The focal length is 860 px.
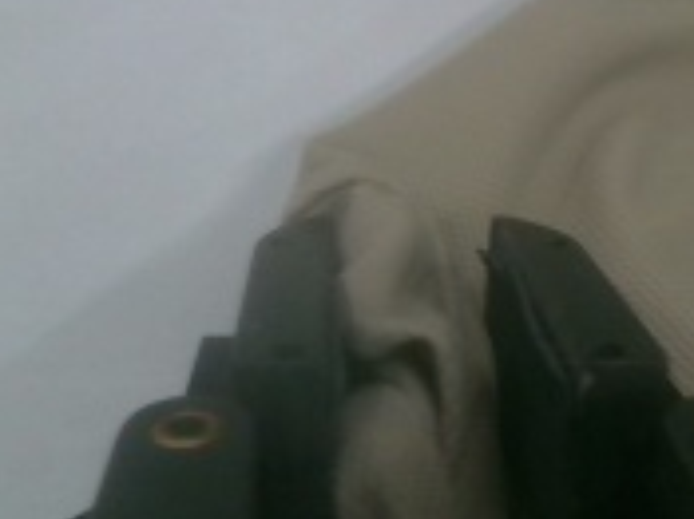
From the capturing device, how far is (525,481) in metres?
0.078

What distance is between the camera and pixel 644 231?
0.103 meters

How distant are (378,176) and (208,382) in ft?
0.110

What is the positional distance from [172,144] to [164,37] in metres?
0.021

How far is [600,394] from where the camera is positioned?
0.226 feet

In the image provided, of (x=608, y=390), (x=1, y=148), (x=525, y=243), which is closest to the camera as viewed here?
(x=608, y=390)

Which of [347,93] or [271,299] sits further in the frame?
[347,93]

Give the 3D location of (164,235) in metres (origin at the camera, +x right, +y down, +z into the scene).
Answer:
(-0.022, -0.003, 0.103)

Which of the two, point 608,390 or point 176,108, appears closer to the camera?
point 608,390

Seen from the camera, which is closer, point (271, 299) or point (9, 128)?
point (271, 299)

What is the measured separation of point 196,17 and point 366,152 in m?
0.048

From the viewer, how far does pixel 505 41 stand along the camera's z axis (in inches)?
4.76

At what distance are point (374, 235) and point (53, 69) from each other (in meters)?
0.061

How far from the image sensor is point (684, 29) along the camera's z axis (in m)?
0.128

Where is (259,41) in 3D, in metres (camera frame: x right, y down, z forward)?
(-0.014, -0.034, 0.133)

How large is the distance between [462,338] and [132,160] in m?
0.057

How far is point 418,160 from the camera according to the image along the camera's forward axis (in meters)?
0.102

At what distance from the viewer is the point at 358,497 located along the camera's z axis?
7.5 cm

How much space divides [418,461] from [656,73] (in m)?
0.076

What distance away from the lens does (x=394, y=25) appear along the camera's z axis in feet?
0.443

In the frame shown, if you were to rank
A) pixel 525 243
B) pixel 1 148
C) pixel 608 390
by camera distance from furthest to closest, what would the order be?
1. pixel 1 148
2. pixel 525 243
3. pixel 608 390

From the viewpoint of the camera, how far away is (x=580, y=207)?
10.7 cm

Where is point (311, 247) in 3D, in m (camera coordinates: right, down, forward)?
(-0.004, -0.001, 0.090)
